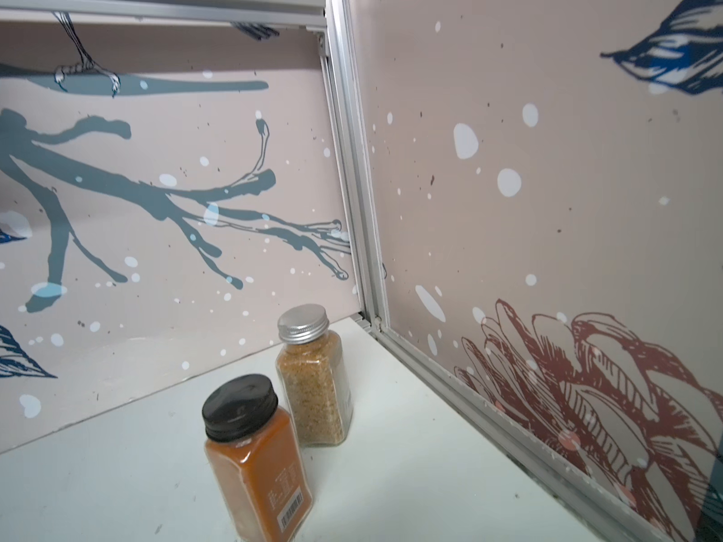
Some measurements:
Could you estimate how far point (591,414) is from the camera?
Approximately 27.3 cm.
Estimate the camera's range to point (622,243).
The depth is 23.2 cm.
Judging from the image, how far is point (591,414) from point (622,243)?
It's about 14.8 cm.
